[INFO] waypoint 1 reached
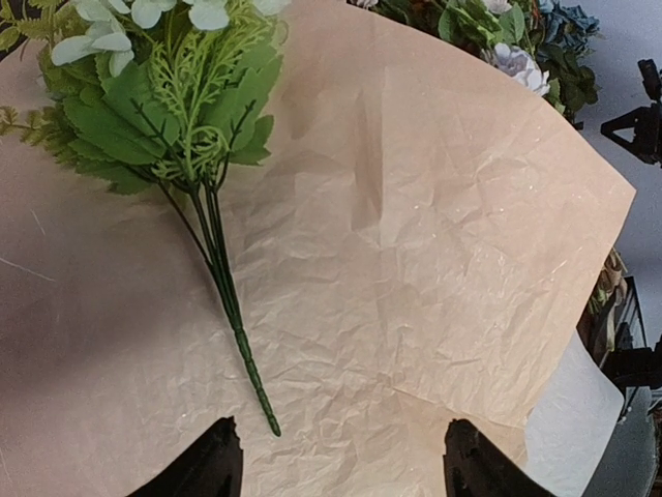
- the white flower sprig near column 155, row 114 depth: 147 mm.
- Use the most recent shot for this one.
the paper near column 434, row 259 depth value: 263 mm.
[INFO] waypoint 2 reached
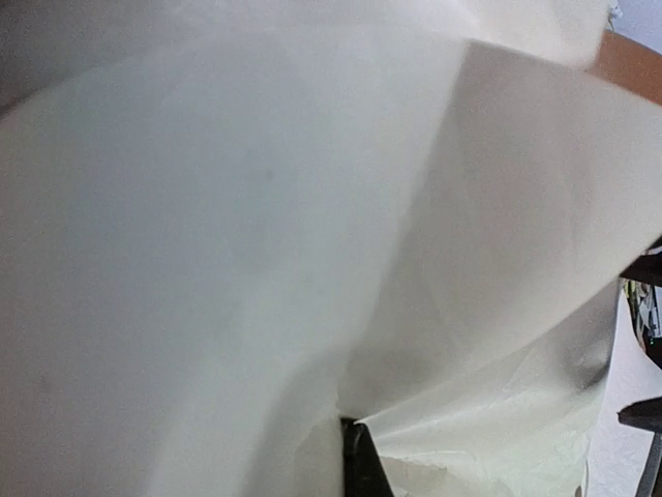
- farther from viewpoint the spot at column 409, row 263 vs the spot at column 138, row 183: The spot at column 409, row 263.
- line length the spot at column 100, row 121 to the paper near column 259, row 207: 63 mm.
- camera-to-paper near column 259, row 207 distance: 110 mm.
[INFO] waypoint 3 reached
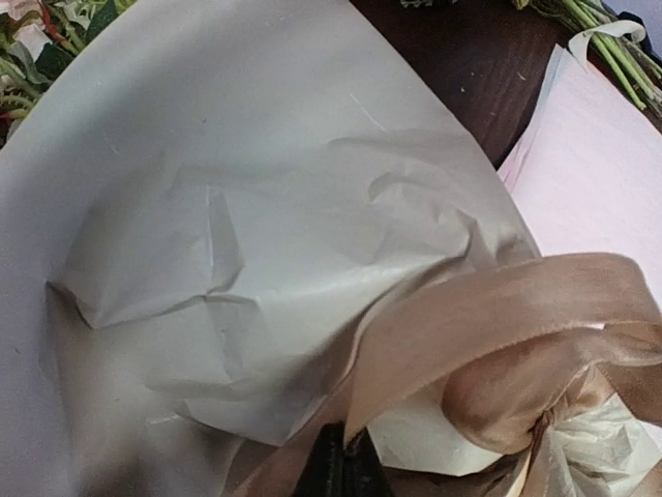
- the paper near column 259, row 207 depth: 94 mm.
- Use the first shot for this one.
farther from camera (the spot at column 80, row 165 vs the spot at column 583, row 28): The spot at column 583, row 28.
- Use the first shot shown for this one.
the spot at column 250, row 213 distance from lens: 221 mm.
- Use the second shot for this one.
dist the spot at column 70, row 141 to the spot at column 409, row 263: 127 mm.
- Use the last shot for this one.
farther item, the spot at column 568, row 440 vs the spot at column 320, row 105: The spot at column 320, row 105.
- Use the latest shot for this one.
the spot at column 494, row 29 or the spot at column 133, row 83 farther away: The spot at column 494, row 29.
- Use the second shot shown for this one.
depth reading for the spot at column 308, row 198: 118 mm.
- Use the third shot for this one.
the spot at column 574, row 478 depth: 76 mm.
